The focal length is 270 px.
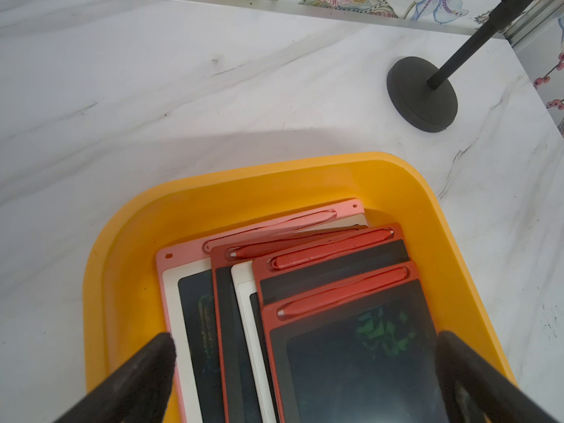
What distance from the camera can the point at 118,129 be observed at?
9.42 inches

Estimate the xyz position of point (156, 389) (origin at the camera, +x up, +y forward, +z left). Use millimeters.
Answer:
(-52, 92, 39)

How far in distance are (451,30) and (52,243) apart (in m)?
0.639

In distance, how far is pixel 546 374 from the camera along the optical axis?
0.922 feet

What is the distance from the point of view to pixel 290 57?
1.035ft

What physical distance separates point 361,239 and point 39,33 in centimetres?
32.5

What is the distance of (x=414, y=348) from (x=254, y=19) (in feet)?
1.196

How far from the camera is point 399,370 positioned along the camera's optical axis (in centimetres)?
20.1

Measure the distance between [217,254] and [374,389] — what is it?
0.472 feet

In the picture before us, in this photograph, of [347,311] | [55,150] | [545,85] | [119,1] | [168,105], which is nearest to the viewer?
[347,311]

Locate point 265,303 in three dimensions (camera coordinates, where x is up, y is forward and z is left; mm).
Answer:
(-59, 190, 10)

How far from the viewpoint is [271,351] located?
181 mm

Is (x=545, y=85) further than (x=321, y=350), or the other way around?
(x=545, y=85)

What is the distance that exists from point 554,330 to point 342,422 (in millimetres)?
314

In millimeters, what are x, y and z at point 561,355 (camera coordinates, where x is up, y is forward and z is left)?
(-160, 295, -331)

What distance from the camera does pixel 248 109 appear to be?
0.914 feet

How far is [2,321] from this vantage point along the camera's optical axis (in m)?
0.188

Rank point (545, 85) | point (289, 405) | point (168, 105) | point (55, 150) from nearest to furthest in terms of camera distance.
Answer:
point (289, 405) → point (55, 150) → point (168, 105) → point (545, 85)

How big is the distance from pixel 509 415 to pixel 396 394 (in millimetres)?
161

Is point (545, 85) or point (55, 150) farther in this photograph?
point (545, 85)

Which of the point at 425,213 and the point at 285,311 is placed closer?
the point at 285,311

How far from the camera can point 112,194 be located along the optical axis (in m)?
0.224

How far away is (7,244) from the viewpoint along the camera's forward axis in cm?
20.0
